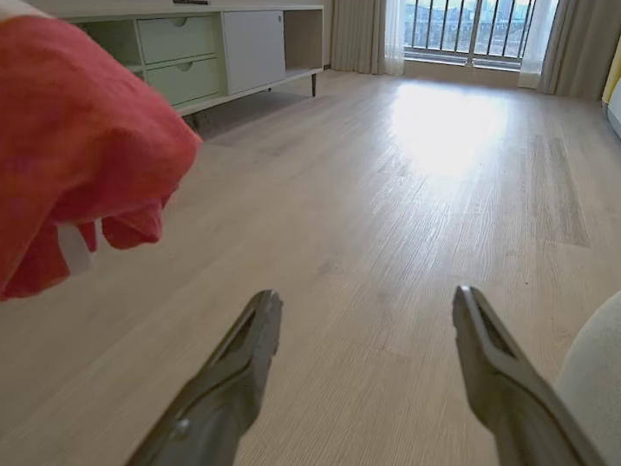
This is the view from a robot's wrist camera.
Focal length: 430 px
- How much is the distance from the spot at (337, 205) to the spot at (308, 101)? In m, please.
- The distance from the spot at (337, 205) to the spot at (308, 101) is 1.43 m.
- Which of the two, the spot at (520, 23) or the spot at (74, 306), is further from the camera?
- Of the spot at (520, 23) and the spot at (74, 306), the more distant from the viewpoint is the spot at (520, 23).
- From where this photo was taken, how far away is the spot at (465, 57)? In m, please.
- The spot at (465, 57) appears at a camera distance of 3.34 m.
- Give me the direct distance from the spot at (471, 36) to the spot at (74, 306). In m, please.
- Measured in 3D, the distance from the spot at (471, 36) to the spot at (74, 306) is 3.37 m.
